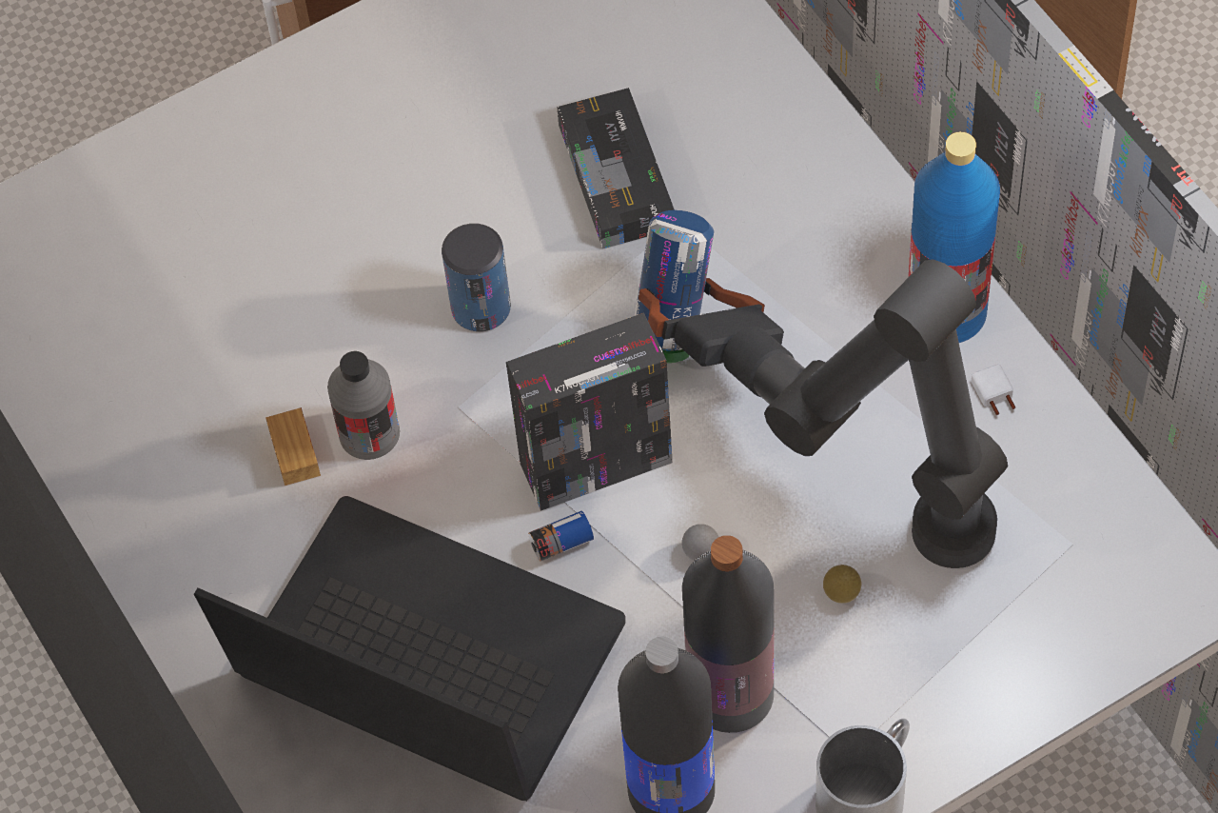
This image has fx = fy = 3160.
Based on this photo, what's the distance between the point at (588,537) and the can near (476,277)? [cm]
31 centimeters

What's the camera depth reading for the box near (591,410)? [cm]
320 centimeters

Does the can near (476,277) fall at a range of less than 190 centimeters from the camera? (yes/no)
No

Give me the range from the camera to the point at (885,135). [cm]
376 centimeters

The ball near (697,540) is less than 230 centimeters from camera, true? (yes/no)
No

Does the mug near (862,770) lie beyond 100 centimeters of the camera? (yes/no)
Yes

